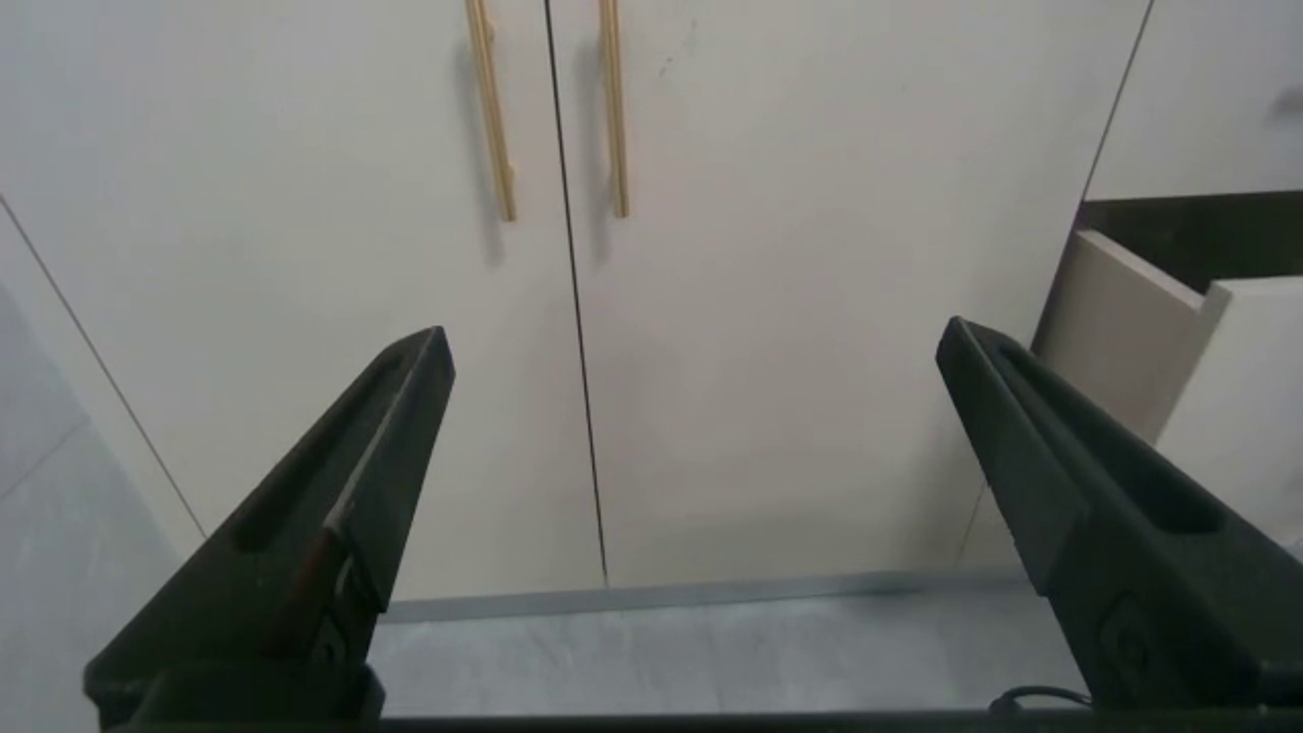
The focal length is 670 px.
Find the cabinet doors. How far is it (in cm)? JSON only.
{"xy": [815, 308], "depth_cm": 55.5}
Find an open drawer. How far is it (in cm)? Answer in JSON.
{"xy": [1132, 326], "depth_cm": 49.7}
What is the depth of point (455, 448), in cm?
61.2
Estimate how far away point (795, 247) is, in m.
0.522
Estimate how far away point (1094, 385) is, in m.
0.545
